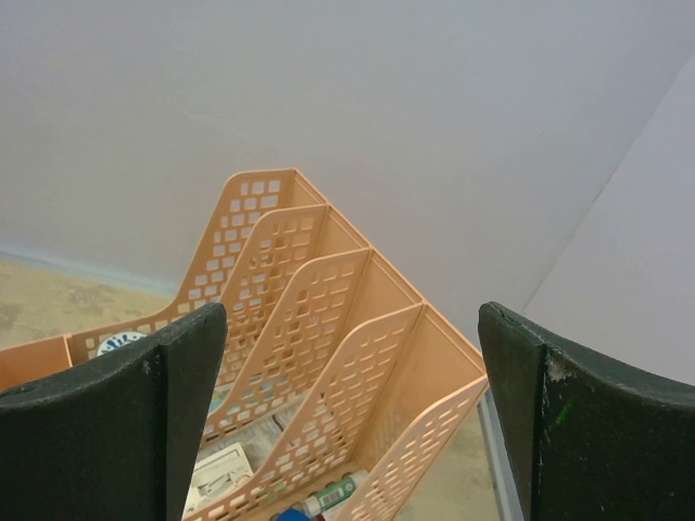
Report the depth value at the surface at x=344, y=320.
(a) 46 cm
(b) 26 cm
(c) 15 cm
(a)
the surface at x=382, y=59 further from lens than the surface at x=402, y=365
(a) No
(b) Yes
(b)
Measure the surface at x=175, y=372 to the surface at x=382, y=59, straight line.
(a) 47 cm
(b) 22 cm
(a)
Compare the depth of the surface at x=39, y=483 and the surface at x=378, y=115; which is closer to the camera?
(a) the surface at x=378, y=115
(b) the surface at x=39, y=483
(b)
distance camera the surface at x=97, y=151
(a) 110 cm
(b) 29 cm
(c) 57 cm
(c)
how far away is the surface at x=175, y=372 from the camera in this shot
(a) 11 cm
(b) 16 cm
(a)
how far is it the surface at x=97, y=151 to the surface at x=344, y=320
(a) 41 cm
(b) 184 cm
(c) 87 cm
(a)
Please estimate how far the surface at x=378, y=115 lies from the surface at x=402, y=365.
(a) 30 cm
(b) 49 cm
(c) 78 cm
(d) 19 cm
(a)
